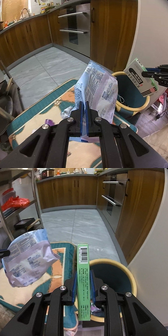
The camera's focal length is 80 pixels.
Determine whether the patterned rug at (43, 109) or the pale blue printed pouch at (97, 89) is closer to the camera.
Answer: the pale blue printed pouch
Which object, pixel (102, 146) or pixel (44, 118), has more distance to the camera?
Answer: pixel (44, 118)
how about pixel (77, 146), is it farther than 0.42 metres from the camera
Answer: nope
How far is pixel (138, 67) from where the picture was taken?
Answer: 0.193 metres
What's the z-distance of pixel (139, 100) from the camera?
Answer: 0.401 metres
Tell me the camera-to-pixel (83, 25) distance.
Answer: 0.637 metres
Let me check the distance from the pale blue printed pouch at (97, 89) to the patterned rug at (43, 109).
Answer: 0.288 metres
